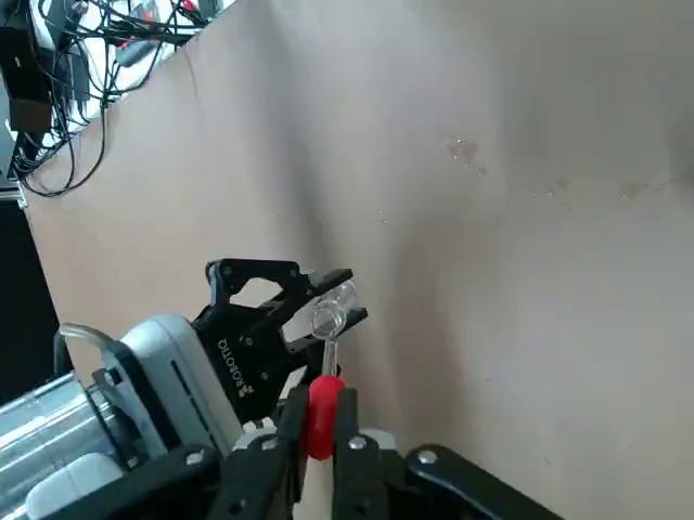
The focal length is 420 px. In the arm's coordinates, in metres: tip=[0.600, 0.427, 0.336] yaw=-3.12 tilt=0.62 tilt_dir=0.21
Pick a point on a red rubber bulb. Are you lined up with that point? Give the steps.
Red rubber bulb: pixel (323, 389)
Going straight down, the gripper lands at: (529, 253)
Offset right in the image ~ 0.000 m
Offset up in the image ~ 0.009 m (measured parallel to the ground, though from here the point appears below the landing spot)
Image right, in the arm's axes = (cos(yaw), sin(yaw)) = (cos(-3.12), sin(-3.12)) = (-1.000, -0.022)
Image up, in the arm's axes = (-sin(yaw), cos(yaw)) = (0.022, -1.000)
Move = offset right * image right + offset up * image up = 0.000 * (-1.000, -0.022) + 0.009 * (0.022, -1.000) = (0.000, -0.009) m
Goal = tip + move = (0.600, 0.427) + (0.000, -0.009) = (0.600, 0.418) m
Length of the move = sqrt(0.000**2 + (-0.009)**2) = 0.009 m
Lined up (within 0.02 m)? 0.009 < 0.02, so yes
